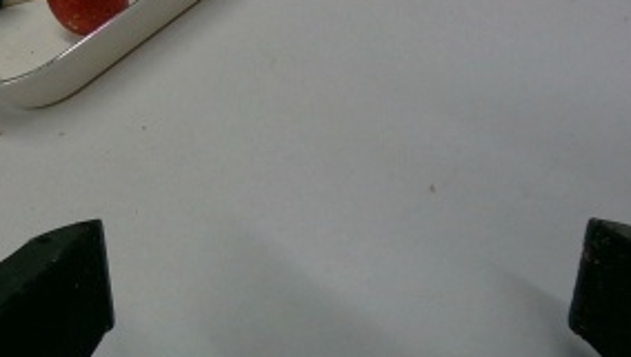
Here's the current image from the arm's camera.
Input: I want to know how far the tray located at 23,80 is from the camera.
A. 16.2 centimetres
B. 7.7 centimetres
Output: A
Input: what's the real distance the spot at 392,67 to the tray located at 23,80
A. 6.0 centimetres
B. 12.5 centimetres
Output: B
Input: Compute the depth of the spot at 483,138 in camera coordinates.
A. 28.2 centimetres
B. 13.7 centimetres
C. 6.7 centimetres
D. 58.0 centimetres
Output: B
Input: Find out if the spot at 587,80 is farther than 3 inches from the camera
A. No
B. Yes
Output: B
